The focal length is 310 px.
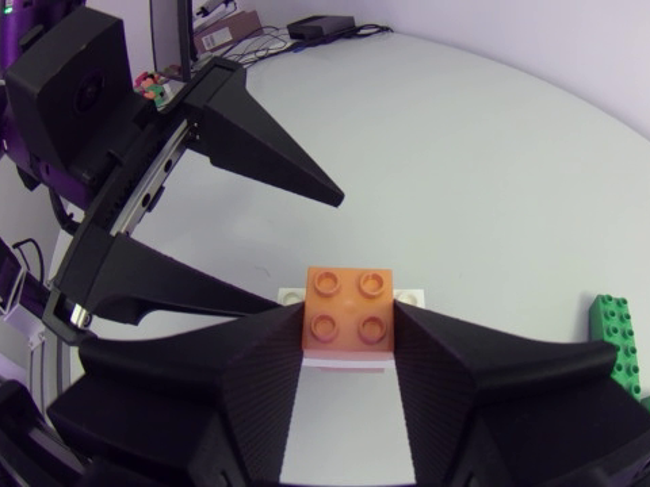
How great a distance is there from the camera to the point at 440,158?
327 mm

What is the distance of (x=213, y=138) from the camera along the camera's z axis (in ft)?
0.458

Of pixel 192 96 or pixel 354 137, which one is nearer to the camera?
pixel 192 96

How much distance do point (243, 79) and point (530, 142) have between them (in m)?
0.349

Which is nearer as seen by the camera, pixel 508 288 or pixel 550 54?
pixel 508 288

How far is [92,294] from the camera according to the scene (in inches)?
3.35

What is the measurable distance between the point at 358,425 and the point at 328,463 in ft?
0.118

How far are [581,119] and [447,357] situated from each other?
0.483 metres

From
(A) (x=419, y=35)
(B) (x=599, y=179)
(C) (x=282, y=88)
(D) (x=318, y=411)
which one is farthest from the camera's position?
(A) (x=419, y=35)

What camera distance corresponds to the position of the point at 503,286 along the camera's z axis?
21.9 centimetres

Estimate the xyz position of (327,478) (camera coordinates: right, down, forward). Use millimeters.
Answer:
(-3, 163, 168)

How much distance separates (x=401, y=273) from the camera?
25.4 centimetres

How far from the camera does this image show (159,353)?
4.6cm

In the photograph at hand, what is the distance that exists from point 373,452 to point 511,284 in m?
0.168

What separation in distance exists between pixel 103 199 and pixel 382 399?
0.204 meters

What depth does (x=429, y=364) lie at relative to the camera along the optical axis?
65 millimetres

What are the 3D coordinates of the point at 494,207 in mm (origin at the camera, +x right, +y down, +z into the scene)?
(165, -34, 267)

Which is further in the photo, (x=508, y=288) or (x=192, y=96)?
(x=508, y=288)

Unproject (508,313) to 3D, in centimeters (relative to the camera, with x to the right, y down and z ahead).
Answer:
(14.0, 5.6, 20.4)

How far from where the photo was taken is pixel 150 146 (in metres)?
0.117

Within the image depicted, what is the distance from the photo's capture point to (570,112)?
0.326 metres

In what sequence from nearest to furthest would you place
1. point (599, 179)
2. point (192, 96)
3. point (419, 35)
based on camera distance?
point (192, 96)
point (599, 179)
point (419, 35)

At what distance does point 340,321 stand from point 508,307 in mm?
172
